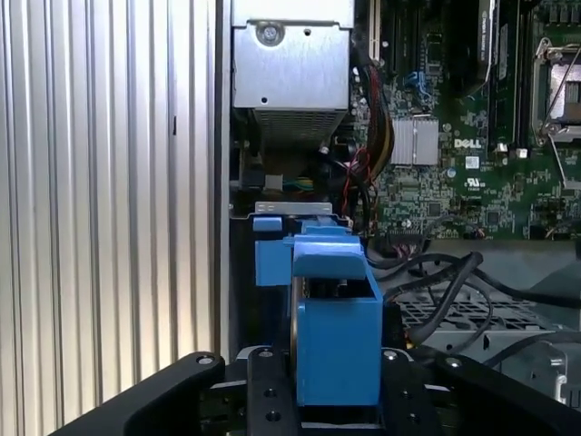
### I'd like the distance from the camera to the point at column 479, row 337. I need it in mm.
272

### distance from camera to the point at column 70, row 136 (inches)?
13.9

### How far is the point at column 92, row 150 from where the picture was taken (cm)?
35.6

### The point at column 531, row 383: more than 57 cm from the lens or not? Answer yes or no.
No.

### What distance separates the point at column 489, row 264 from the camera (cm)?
36.3

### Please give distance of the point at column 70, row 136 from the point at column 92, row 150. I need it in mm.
24

